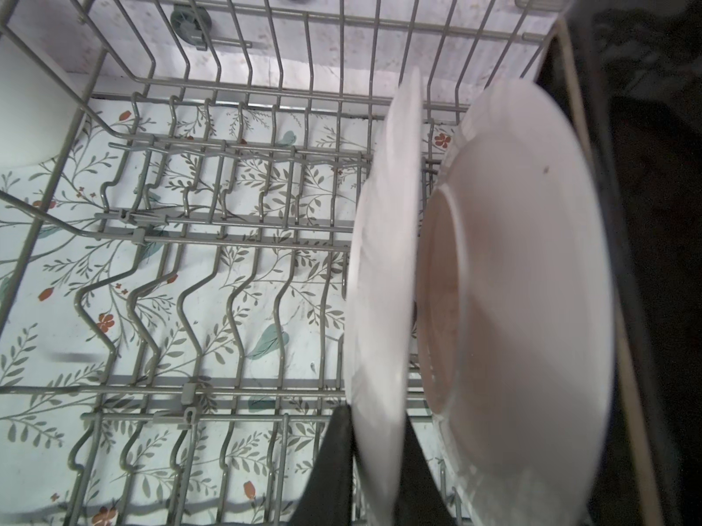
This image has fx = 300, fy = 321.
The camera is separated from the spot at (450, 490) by 21 cm.
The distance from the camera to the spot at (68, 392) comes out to 21 cm.
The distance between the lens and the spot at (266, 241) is 25 cm.
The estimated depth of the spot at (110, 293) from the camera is 23 cm.
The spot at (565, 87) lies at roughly 7 cm from the camera.
